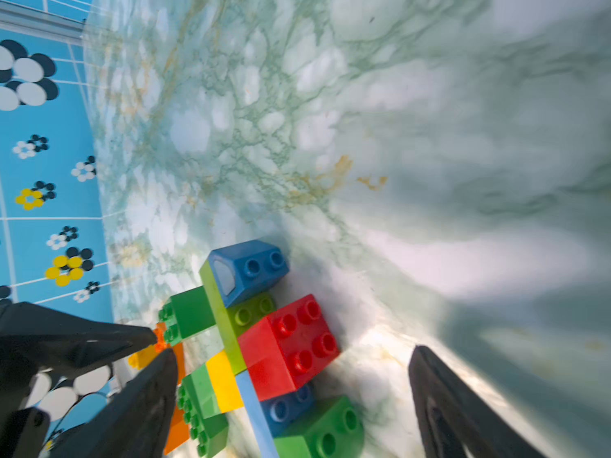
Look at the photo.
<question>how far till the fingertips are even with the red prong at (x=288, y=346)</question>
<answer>0.019 m</answer>
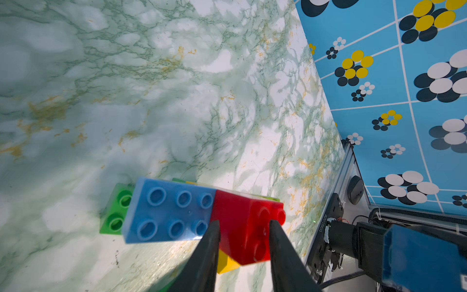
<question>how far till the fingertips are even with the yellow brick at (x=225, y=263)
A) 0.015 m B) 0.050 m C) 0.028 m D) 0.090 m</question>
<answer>B</answer>
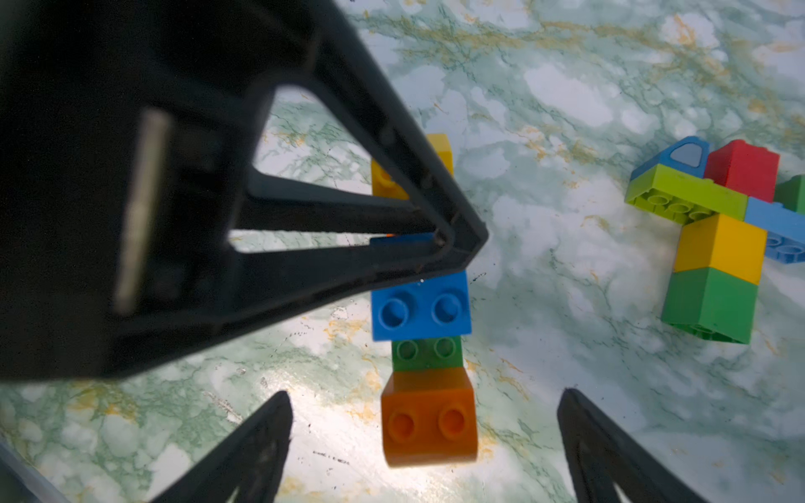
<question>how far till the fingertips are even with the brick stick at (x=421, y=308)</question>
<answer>0.007 m</answer>
